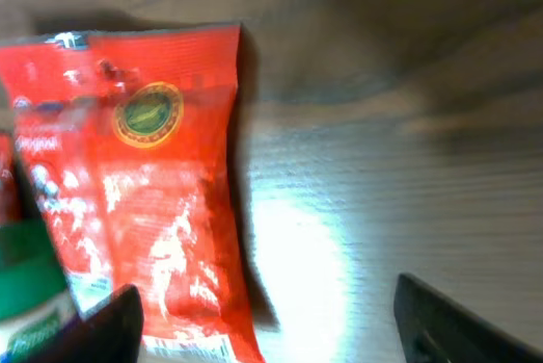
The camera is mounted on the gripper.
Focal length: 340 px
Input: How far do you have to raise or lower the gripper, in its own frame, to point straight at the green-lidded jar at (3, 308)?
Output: down by 42 mm
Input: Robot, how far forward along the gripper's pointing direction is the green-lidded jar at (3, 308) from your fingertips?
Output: 42 mm
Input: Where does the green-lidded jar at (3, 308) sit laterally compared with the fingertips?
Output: left by 116 mm
